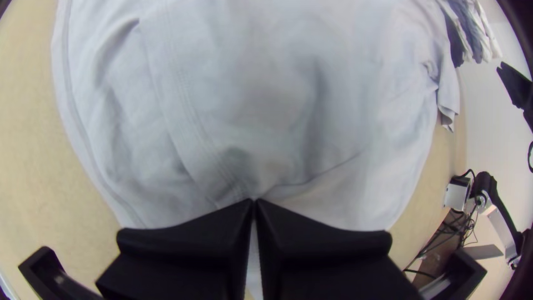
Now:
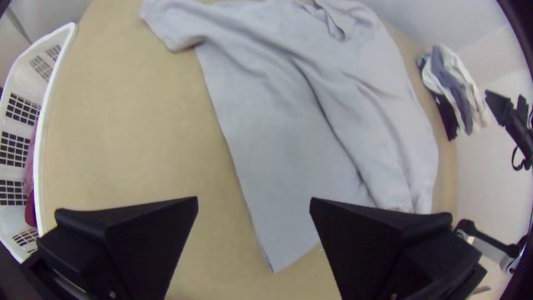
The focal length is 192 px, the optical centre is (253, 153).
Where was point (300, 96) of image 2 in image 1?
out of view
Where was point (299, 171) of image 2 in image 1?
[162, 113]
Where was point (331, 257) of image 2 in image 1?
on the gripper
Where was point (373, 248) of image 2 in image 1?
on the gripper
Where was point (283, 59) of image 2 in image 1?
out of view
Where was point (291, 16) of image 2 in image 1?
out of view
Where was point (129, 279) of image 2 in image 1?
on the gripper
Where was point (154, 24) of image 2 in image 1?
out of view
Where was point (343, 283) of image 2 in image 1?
on the gripper
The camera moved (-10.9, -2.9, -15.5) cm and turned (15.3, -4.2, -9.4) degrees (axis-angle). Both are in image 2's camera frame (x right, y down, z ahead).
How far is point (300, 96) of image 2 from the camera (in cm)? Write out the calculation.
In image 1: out of view, so can't triangulate
Depth ≈ 27.9 cm
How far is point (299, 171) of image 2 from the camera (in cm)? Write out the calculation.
In image 1: (162, 113)
Lens distortion: too large to triangulate
Depth ≈ 26.4 cm
